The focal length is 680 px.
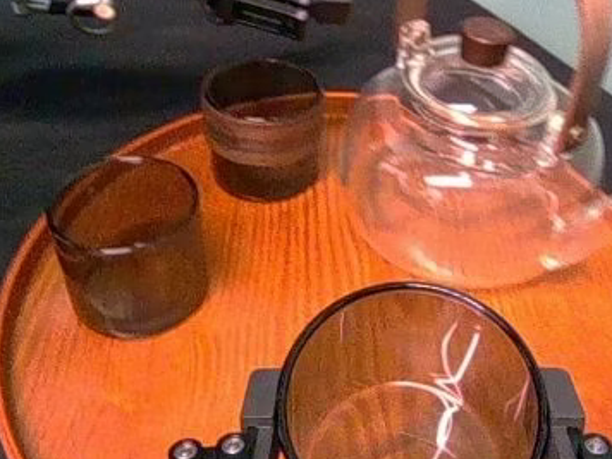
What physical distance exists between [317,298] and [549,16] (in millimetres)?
361

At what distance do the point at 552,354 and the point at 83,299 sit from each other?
218mm

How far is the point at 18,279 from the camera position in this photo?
1.119 ft

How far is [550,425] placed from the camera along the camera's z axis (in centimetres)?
16.3

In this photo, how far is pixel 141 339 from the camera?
12.93 inches

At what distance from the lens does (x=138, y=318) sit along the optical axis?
0.318 m

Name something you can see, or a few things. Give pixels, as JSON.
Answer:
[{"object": "glass", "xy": [411, 408]}]

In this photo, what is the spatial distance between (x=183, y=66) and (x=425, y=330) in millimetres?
389

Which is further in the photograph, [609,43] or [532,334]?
[532,334]

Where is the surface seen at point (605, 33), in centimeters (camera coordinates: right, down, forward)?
(12.2, -8.0, 26.0)

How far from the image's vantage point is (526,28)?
0.580 meters

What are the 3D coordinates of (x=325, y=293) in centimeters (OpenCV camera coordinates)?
(1.1, 3.2, 34.9)

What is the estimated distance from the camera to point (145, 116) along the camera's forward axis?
47.6 cm

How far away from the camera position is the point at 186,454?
15.9cm

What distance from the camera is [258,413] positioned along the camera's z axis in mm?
170

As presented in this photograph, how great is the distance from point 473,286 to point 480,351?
6.07 inches

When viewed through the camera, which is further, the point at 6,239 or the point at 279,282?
the point at 6,239

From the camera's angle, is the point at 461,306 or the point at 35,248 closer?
the point at 461,306
